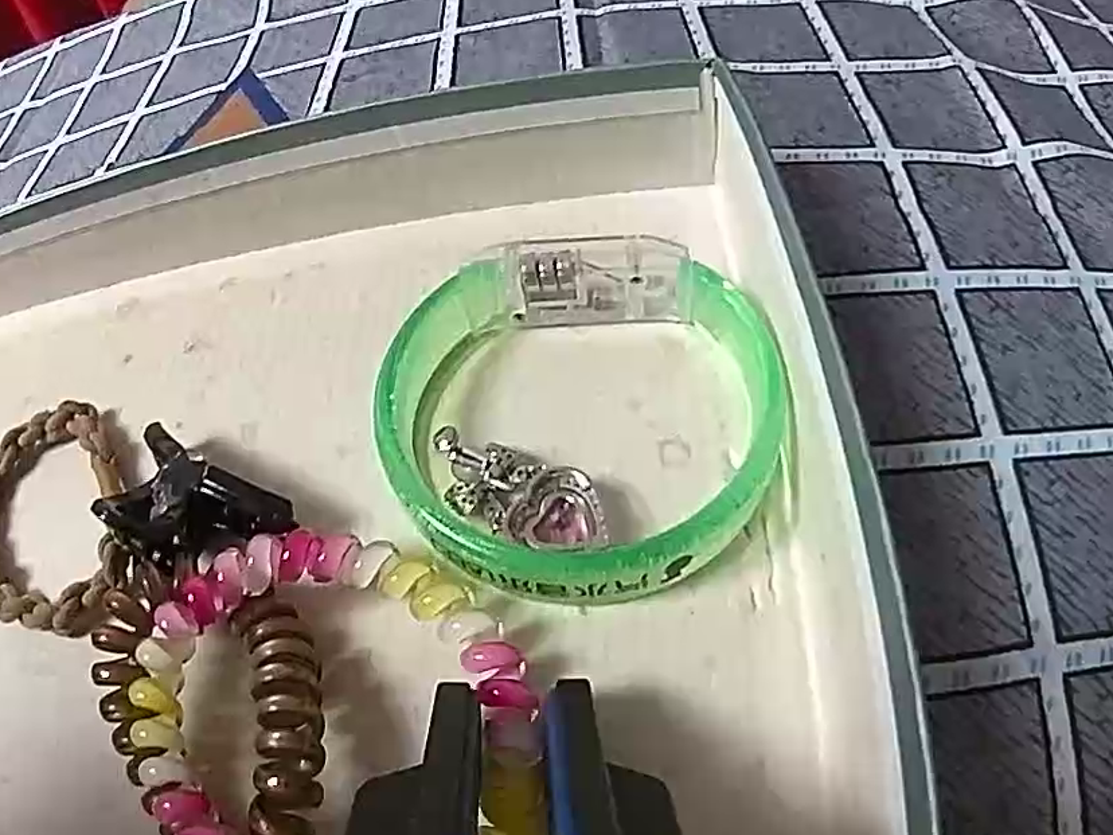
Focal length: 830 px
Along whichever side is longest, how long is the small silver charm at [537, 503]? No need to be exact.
3 cm

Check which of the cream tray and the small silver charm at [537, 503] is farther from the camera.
the cream tray

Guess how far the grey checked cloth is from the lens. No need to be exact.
15 cm

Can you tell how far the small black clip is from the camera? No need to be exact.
14 cm

